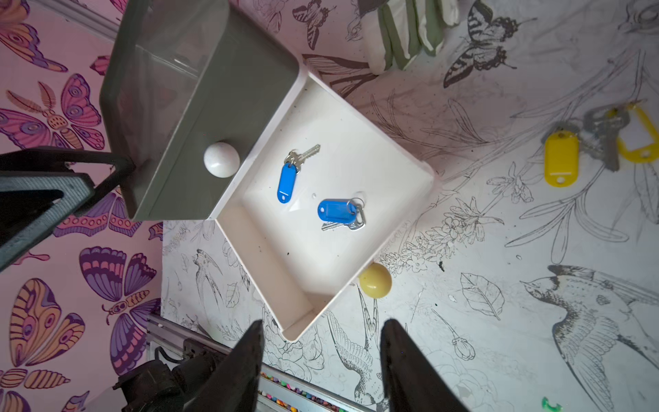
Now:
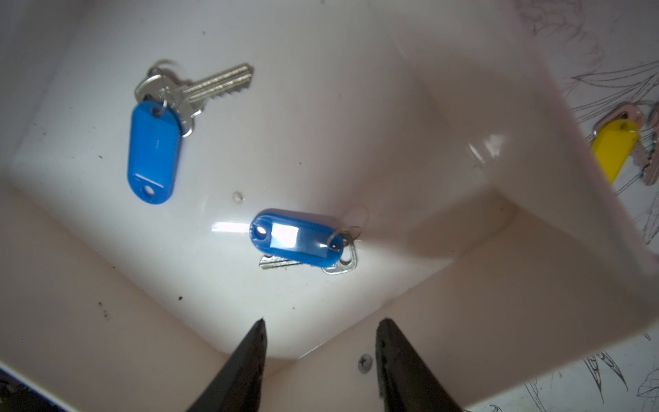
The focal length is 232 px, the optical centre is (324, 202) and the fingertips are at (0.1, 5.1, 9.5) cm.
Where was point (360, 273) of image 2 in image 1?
[368, 229]
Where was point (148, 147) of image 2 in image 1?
[285, 179]
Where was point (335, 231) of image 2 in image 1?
[352, 204]
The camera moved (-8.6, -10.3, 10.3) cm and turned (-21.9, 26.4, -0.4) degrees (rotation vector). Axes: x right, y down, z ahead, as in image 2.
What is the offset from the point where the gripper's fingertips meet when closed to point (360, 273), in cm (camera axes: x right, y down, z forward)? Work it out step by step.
Same point in image 1: (368, 229)
Lens distortion: small
Corrected for the turn = (368, 229) rotated by (21.9, -26.4, 0.4) degrees = (257, 137)
Disparity in y = 137 − 273 = -136 px
Pixels from centre = 137 − 202 = -65 px
Depth = (focal length × move down − pixels from centre × move ahead) ÷ disparity = (232 × (-10.3) − (-65) × 10.3) ÷ (-136) = (-2389.6 − (-669.5)) ÷ (-136) = -1720.1 ÷ (-136) = 12.6 cm
Right of the camera ≈ 2.0 cm
Down from the camera ≈ 3.6 cm
Offset = (right, down, depth) − fingertips = (2.0, 3.6, 12.6) − (0.1, 5.1, 9.5) = (1.9, -1.5, 3.1) cm
Between the fingers? no
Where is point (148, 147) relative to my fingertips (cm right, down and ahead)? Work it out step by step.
Same point in image 1: (285, 179)
Lens distortion: small
Corrected for the turn = (285, 179) rotated by (21.9, -26.4, 0.4) degrees = (138, 60)
Disparity in y = 60 − 147 = -87 px
Pixels from centre = 60 − 202 = -142 px
Depth = (focal length × move down − pixels from centre × move ahead) ÷ disparity = (232 × (-10.3) − (-142) × 10.3) ÷ (-87) = (-2389.6 − (-1462.6)) ÷ (-87) = -927 ÷ (-87) = 10.7 cm
Right of the camera ≈ -8.1 cm
Down from the camera ≈ -2.3 cm
Offset = (right, down, depth) − fingertips = (-8.1, -2.3, 10.7) − (0.1, 5.1, 9.5) = (-8.2, -7.4, 1.2) cm
Between the fingers? no
